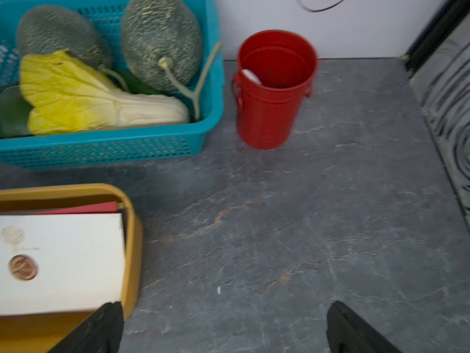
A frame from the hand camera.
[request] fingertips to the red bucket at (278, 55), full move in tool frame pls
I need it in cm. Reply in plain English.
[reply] The move is 7.2 centimeters to the right, 11.2 centimeters up and 27.9 centimeters forward.
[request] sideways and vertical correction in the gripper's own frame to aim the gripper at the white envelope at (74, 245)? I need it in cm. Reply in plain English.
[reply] The in-plane displacement from the gripper axis to the white envelope at (74, 245) amounts to 16.9 centimeters to the left and 7.0 centimeters down.
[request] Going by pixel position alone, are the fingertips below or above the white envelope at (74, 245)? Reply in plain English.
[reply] In the picture, the fingertips are below the white envelope at (74, 245).
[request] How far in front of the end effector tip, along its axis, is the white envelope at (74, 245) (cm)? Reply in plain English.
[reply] Around 12.5 centimeters to go.
